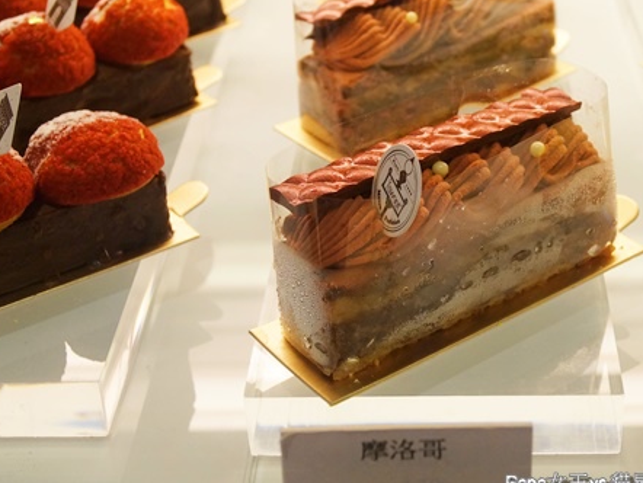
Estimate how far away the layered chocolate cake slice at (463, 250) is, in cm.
40.2
